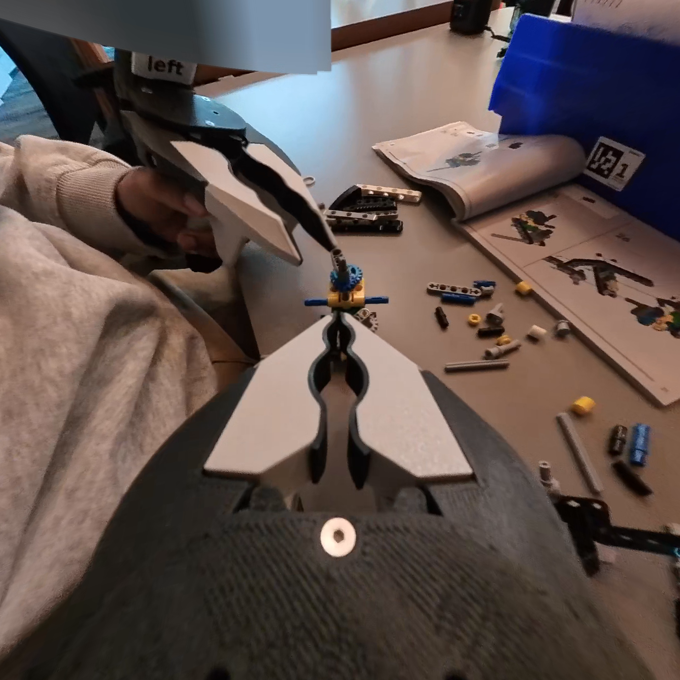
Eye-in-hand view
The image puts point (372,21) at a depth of 602mm.
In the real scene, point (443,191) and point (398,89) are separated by 328mm, point to point.
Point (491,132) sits 350mm from the camera.
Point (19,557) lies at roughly 104mm from the camera.
